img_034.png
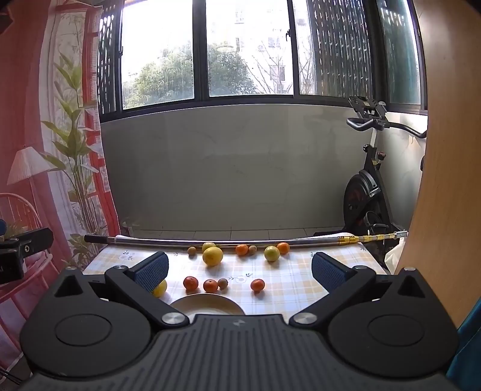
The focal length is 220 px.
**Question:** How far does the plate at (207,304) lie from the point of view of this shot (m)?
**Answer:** Depth: 0.49 meters.

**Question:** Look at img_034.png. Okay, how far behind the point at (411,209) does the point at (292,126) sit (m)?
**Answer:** The point at (292,126) is farther by 0.44 meters.

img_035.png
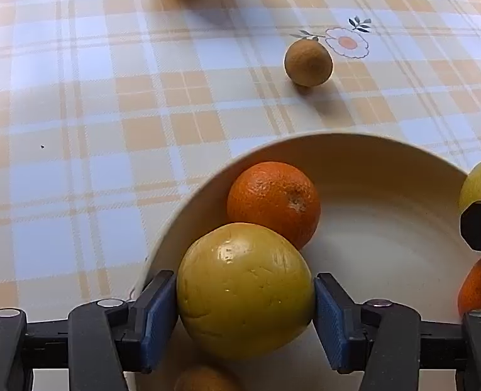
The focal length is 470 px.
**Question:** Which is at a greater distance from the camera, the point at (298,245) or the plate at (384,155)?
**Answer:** That's the plate at (384,155).

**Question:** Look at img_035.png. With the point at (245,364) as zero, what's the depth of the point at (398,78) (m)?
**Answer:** 0.11 meters behind.

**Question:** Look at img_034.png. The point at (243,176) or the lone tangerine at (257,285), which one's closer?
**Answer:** That's the lone tangerine at (257,285).

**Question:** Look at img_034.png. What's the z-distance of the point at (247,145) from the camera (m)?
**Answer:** Roughly 1.59 meters from the viewpoint.

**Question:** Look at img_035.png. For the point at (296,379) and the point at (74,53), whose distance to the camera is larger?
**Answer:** The point at (74,53) is more distant.

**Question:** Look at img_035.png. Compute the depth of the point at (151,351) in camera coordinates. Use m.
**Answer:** Approximately 0.11 meters.

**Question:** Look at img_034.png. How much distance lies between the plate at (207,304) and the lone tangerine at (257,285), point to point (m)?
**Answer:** Close to 0.13 meters.

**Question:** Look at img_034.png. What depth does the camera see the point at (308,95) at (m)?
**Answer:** I'd say 1.55 meters.

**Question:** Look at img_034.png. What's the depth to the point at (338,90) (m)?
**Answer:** 1.57 meters or so.

